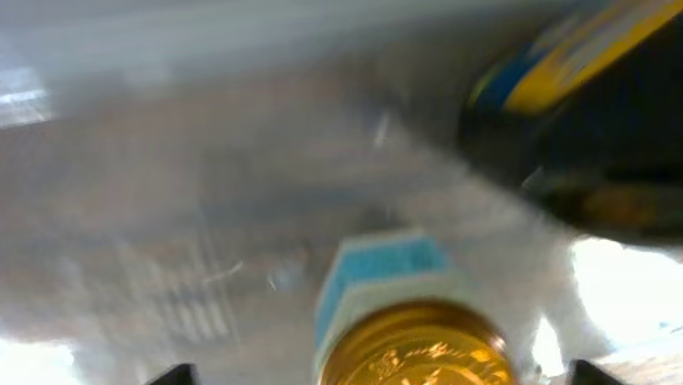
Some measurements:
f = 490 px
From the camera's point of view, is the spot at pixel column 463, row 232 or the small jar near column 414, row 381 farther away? The spot at pixel column 463, row 232.
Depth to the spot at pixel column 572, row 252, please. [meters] 0.144 m.
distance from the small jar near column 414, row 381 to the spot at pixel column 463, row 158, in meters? 0.068 m.
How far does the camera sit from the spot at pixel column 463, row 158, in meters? 0.136 m.
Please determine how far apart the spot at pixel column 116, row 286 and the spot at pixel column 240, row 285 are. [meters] 0.034 m.
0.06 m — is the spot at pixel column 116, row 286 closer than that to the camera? No.
